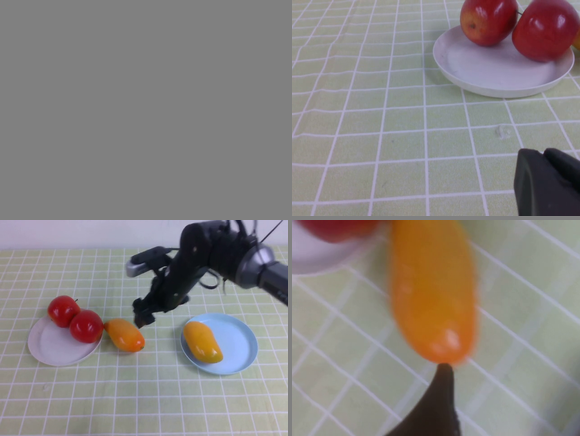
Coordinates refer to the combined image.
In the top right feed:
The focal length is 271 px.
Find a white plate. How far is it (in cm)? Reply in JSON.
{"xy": [481, 67], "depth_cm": 37.7}
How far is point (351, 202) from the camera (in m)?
0.237
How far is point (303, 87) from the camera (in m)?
0.364
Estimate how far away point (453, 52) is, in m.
0.407
